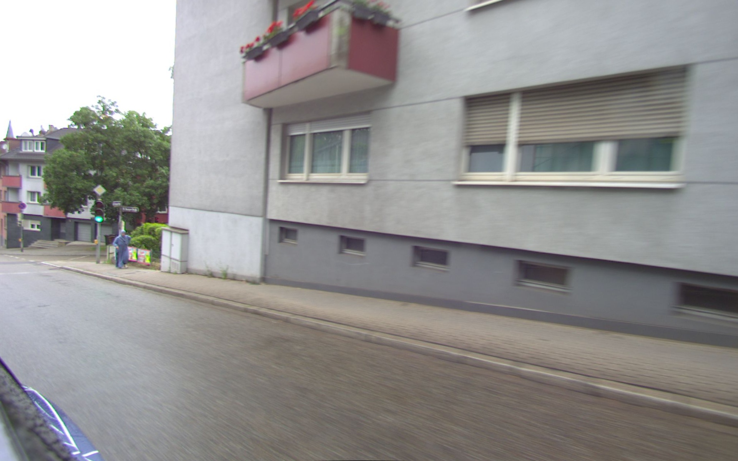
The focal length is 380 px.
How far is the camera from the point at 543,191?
554cm

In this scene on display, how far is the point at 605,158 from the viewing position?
5210 millimetres

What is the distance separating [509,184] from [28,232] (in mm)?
51752

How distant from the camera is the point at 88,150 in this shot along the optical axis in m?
30.7

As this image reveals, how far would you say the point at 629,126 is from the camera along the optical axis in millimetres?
4982

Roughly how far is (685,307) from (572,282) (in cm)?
138

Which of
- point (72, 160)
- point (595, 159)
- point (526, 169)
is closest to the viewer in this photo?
point (595, 159)

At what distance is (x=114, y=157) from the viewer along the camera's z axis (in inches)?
1242

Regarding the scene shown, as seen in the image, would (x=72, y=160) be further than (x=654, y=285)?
Yes

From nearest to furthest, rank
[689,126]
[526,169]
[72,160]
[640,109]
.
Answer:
[689,126] → [640,109] → [526,169] → [72,160]

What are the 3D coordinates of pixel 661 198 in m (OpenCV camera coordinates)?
(3.62, -0.36, 4.65)

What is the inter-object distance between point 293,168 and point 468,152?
4.87 metres

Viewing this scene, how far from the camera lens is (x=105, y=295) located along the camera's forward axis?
9.44 m

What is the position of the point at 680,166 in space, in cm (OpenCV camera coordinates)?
(394, -76, 477)

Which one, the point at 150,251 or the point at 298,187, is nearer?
the point at 298,187

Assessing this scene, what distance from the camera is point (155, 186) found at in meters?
30.7

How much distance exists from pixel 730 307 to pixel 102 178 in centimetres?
4246

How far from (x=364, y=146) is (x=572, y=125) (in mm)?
3988

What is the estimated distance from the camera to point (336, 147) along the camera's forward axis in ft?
28.6

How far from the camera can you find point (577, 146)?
5650 millimetres

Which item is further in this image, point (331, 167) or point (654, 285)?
point (331, 167)

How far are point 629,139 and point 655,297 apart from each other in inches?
80.0

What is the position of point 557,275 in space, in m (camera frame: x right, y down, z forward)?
(3.01, 0.70, 5.92)
